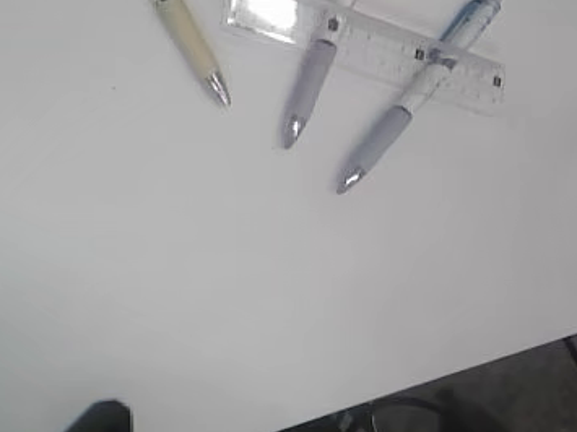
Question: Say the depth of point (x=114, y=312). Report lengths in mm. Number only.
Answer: 359

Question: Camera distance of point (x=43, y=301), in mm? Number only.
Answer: 346

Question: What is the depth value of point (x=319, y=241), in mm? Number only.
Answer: 401

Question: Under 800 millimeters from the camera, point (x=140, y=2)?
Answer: yes

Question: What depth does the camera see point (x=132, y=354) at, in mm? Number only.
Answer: 362

